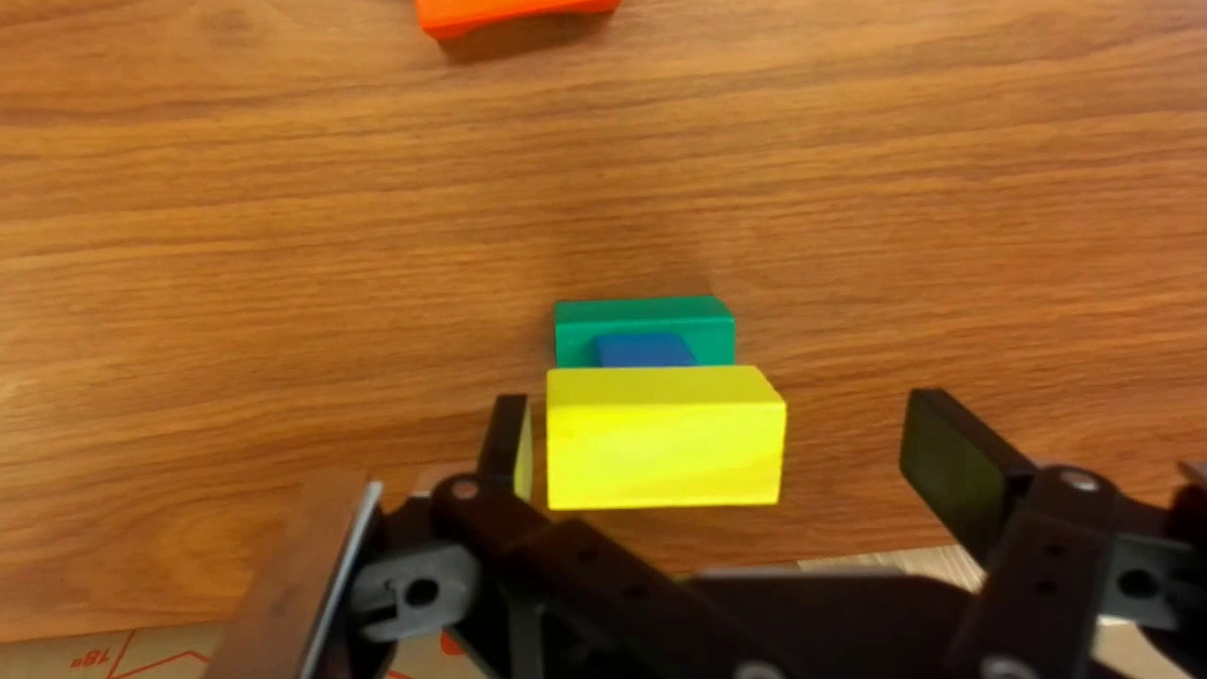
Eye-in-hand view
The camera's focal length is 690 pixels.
Robot gripper fingers open to 90 mm: is the yellow block at (x=664, y=432) narrow enough to fit between them? Reply YES or NO.
YES.

As the camera sees it, how much left or right, up or down, and forward or back does the green block at (x=693, y=317) need to travel to get to the yellow block at (x=664, y=432)? In mm, please. No need to be exact.
Left 14 mm, down 31 mm, back 53 mm.

